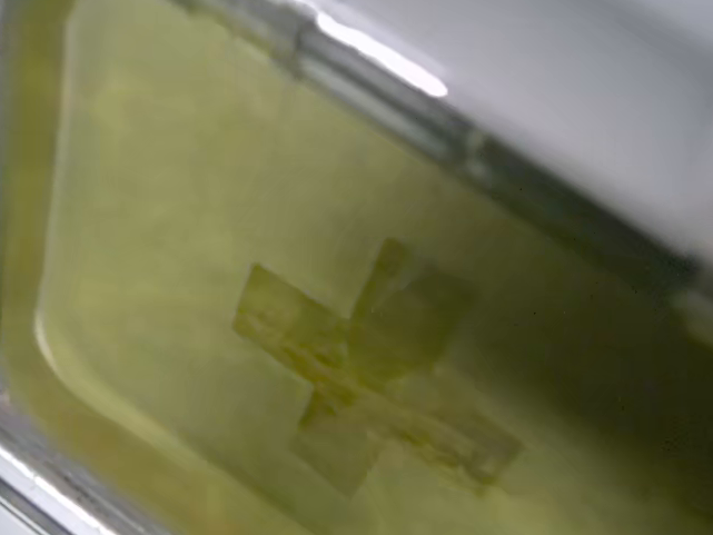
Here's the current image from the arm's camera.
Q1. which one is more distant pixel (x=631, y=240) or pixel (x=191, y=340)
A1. pixel (x=191, y=340)

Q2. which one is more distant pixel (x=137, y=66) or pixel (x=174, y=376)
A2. pixel (x=174, y=376)

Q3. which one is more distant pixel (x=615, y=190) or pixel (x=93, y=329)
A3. pixel (x=93, y=329)

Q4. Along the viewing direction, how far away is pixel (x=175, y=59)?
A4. Maybe 3.3 in.

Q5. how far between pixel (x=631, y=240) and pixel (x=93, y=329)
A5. Roughly 3.1 in.

